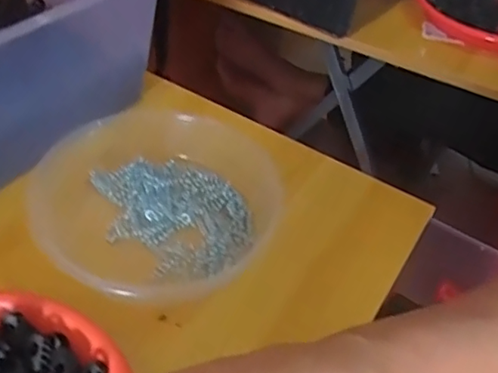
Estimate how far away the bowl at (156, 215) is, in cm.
45.2
